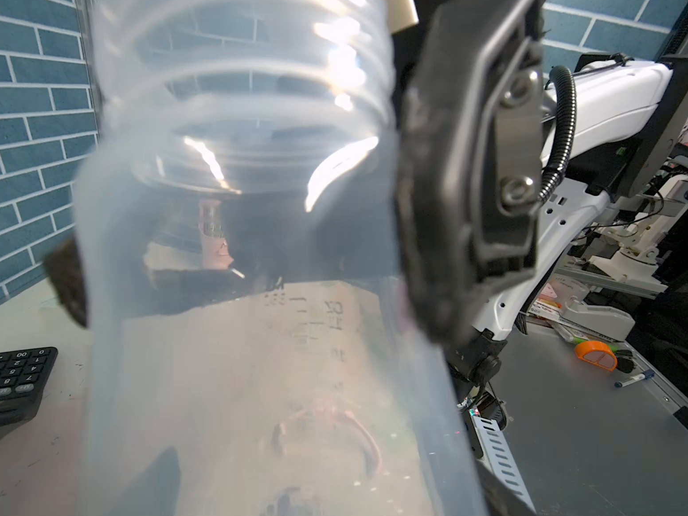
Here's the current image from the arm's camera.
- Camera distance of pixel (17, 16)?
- 42.4 centimetres.
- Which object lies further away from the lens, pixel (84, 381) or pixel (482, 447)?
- Pixel (482, 447).
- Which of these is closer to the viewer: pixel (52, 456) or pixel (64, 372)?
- Pixel (52, 456).
